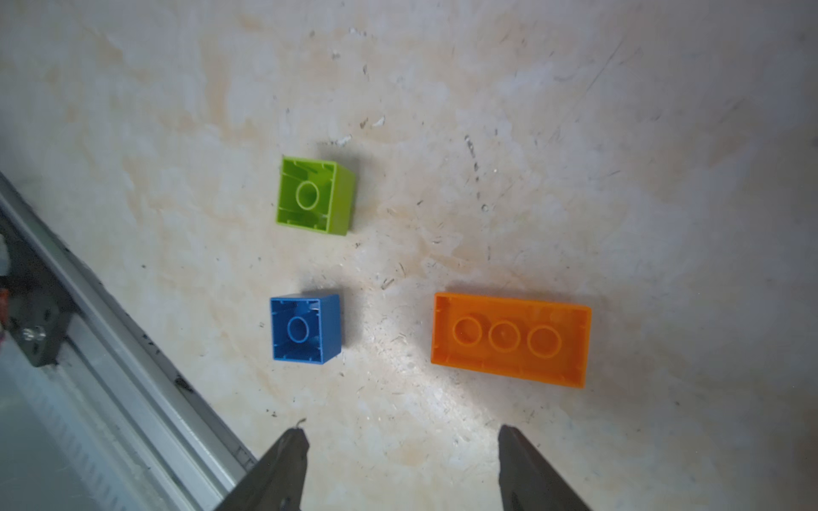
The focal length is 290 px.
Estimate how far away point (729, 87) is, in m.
0.107
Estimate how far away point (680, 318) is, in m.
0.115
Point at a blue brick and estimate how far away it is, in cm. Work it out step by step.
Location: (305, 316)
Opposite edges: (271, 330), (341, 327)
Size in pixels = √((341 - 271)² + (330 - 327)²) = 70 px
Actual size ≈ 3.6 cm
Depth = focal length · actual size / size in pixels = 290 · 3.6 / 70 = 14.9 cm
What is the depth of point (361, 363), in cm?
16.1
